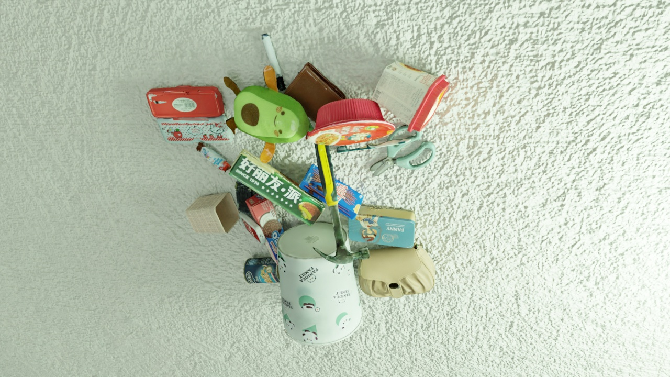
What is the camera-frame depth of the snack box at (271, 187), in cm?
117.8
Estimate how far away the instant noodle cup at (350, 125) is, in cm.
104.2
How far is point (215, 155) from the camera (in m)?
1.250
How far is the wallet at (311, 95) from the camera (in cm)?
109.5
